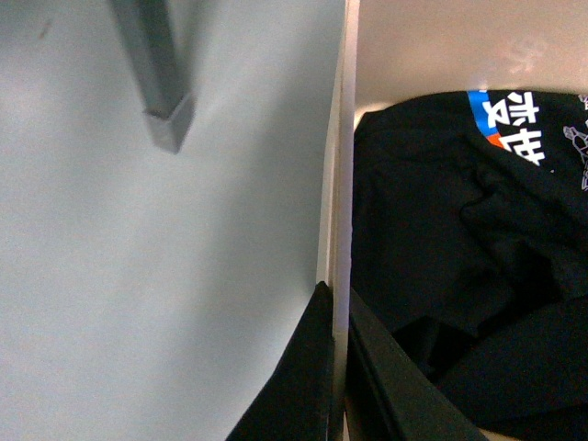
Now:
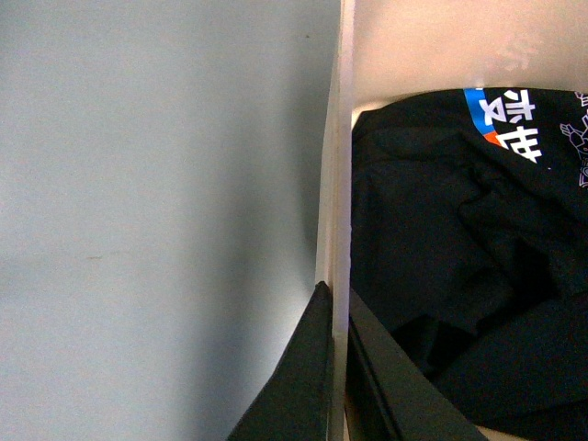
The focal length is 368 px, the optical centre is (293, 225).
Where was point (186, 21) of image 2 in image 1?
[188, 22]
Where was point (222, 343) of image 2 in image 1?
[221, 343]
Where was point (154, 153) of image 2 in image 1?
[156, 154]
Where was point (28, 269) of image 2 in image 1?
[28, 268]
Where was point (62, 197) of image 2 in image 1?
[63, 196]
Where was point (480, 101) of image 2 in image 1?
[484, 103]
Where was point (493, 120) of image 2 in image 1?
[497, 123]
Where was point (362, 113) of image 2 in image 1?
[365, 114]
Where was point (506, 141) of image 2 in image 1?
[509, 144]
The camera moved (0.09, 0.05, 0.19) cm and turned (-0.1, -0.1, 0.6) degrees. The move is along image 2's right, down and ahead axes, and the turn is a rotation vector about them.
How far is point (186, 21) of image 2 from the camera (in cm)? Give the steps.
Match in image 1: (188, 22)
Lens distortion: small
Corrected for the turn = (188, 22) rotated by (0.1, 0.1, -0.6) degrees = (186, 22)
Parallax in y = 22 - 21 = 1 px, too small to triangulate
Estimated depth: about 40.4 cm
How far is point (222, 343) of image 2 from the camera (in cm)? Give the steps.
Match in image 1: (221, 343)
Lens distortion: small
Corrected for the turn = (221, 343) rotated by (0.1, 0.1, -0.6) degrees = (223, 343)
Parallax in x = 223 - 222 = 1 px, too small to triangulate
Estimated depth: about 36.9 cm
